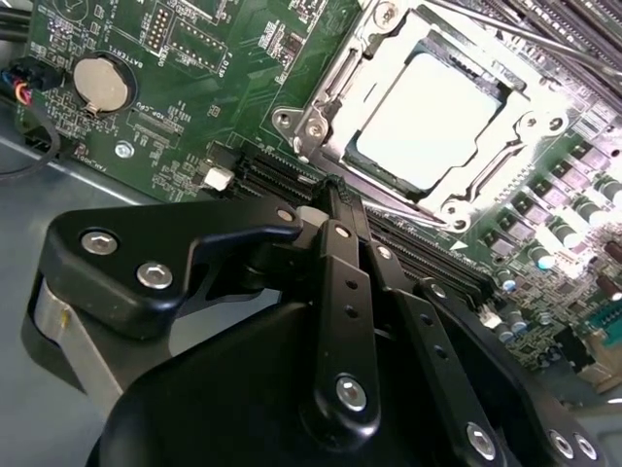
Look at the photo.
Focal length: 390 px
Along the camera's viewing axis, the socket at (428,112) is fifteen centimetres out.
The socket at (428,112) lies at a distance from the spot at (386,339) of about nine centimetres.
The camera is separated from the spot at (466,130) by fifteen centimetres.
